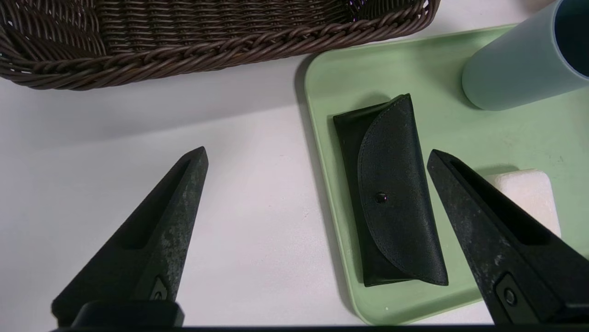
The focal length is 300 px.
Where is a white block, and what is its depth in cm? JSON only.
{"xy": [524, 185], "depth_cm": 28.5}
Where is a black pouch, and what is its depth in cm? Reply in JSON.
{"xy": [377, 128], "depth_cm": 26.3}
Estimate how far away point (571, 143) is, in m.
0.329
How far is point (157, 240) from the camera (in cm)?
7.6
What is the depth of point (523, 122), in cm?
32.4
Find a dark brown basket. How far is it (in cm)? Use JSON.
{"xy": [80, 44], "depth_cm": 23.1}
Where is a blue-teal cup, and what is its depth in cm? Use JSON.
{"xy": [530, 67], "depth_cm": 23.3}
